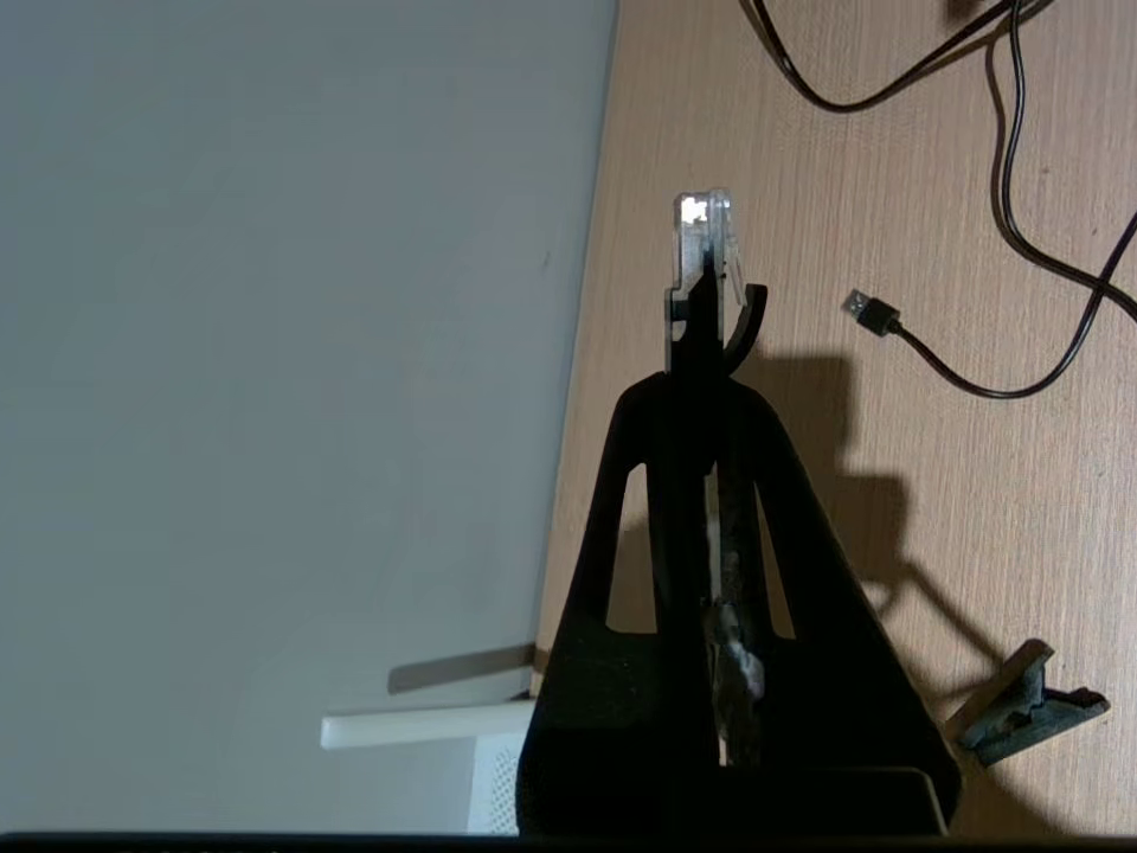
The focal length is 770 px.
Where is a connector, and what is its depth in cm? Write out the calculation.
Pixel: (868, 309)
Edge pixels: (845, 301), (898, 327)
Size in the image = √((898 − 845)² + (327 − 301)²) = 59 px
True size ≈ 3.2 cm
Depth = focal length × true size ÷ size in the image = 770 × 3.2 ÷ 59 = 41.8 cm
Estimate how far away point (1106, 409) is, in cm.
34.0
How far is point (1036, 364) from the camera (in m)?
0.36
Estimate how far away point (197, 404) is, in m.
0.30
